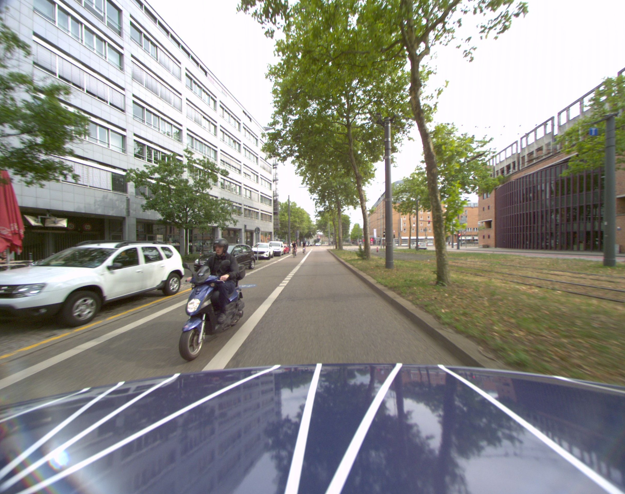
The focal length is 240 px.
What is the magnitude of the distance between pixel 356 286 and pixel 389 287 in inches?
60.8

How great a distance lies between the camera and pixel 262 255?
22.1 metres

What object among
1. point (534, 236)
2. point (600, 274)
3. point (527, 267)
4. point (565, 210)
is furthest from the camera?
point (534, 236)

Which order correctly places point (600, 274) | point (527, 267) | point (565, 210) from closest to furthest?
point (600, 274) < point (527, 267) < point (565, 210)

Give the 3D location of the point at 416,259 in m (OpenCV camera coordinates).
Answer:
(8.84, 1.06, 19.79)

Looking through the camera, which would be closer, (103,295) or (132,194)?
(103,295)

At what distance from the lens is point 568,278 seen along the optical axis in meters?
9.25

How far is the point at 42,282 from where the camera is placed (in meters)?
4.56

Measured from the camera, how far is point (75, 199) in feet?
53.4

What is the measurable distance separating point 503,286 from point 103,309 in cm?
1121

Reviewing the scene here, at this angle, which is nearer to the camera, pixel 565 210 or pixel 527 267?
pixel 527 267

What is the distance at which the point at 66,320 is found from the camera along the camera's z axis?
449 centimetres

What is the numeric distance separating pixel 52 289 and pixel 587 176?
48105 millimetres

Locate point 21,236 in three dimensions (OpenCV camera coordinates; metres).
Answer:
(-12.24, -0.45, 10.38)

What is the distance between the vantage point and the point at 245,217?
37906 mm

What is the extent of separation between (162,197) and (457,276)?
66.8 ft

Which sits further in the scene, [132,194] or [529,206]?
[529,206]

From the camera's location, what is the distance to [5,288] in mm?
4259

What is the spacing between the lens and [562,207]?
99.9 ft

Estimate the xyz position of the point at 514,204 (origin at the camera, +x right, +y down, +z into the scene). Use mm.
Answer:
(33664, -7022, 38249)

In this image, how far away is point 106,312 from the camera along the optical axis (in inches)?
245

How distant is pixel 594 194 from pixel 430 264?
1170 inches

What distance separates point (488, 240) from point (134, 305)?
64.4 metres
